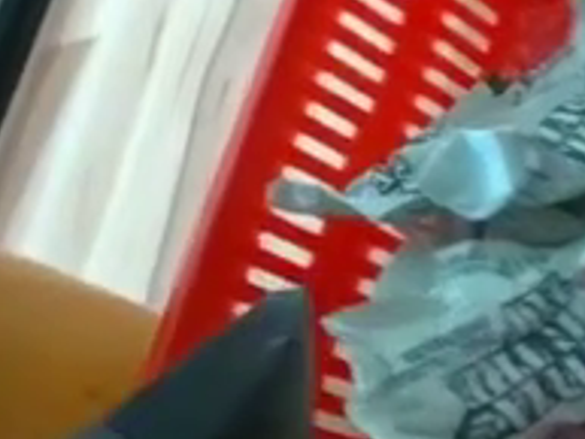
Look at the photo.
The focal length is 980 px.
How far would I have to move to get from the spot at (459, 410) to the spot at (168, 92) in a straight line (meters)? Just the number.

0.214

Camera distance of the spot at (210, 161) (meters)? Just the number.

0.295

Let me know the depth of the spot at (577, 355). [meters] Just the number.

0.135

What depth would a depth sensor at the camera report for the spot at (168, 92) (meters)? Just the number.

0.328

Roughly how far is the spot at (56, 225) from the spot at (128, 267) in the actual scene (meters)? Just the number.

0.052

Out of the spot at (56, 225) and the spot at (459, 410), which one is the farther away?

spot at (56, 225)

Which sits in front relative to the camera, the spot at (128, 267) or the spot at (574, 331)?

spot at (574, 331)

